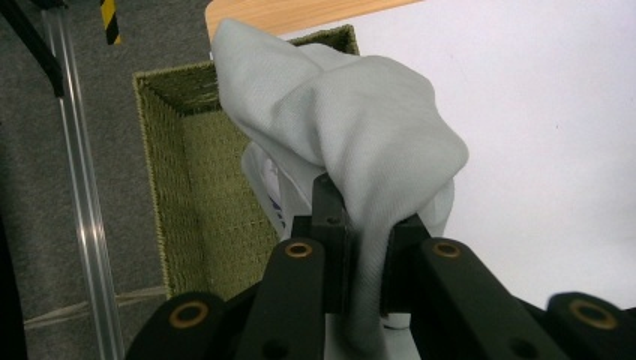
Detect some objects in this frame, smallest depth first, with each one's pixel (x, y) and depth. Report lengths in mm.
green woven basket: [213, 233], 453 mm
metal rail: [93, 251], 1121 mm

